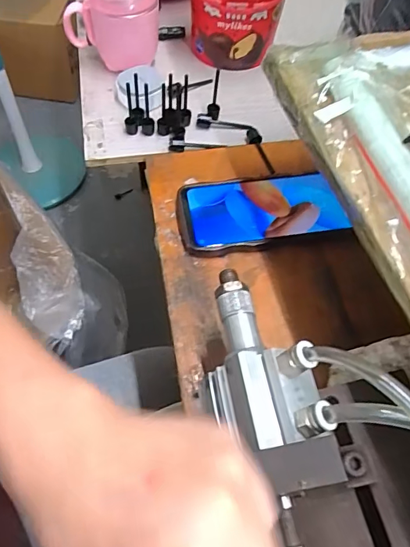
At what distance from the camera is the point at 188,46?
0.571m

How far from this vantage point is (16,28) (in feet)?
4.190

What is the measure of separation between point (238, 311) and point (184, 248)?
12.9 centimetres

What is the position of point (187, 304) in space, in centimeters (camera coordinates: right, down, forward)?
(-1.5, 2.4, 37.9)

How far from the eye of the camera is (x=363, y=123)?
0.292m

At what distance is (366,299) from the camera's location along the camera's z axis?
414 millimetres

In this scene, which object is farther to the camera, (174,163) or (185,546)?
(174,163)

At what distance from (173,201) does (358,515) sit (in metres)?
0.284

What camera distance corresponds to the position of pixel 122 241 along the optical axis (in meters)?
1.246

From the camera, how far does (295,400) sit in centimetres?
25.3

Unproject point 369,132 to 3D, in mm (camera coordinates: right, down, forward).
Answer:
(107, -93, 287)

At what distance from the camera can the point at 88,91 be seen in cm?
50.9

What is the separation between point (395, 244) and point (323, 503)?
0.154 m

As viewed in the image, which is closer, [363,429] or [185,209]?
[363,429]

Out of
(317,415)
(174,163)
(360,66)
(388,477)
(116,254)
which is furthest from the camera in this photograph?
(116,254)

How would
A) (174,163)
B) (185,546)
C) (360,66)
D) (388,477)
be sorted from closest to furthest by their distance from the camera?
1. (185,546)
2. (388,477)
3. (360,66)
4. (174,163)

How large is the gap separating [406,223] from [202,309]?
0.590ft

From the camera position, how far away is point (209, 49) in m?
0.538

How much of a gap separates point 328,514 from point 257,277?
181 mm

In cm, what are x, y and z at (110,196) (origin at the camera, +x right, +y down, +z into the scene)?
(-29.3, -24.0, 133.7)

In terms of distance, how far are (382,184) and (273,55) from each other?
15.5 cm

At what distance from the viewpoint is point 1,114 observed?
1394 mm

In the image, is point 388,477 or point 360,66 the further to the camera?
point 360,66
